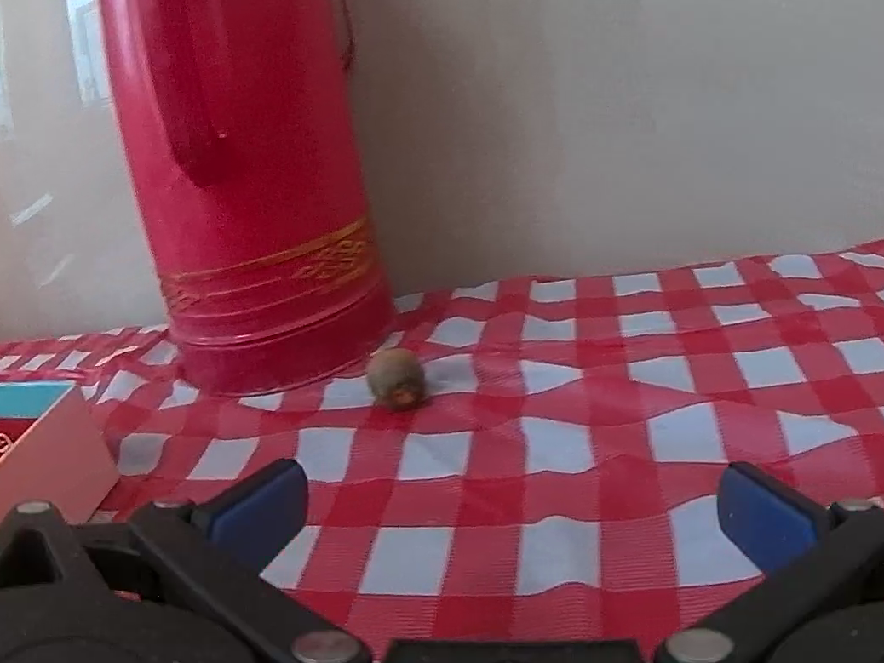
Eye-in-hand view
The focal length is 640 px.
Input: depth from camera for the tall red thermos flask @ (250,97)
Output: 29.1 centimetres
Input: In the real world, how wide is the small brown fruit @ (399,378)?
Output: 2.9 centimetres
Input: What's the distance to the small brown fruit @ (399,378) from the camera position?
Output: 30.3 centimetres
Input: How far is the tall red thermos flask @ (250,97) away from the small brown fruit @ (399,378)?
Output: 16.3 centimetres
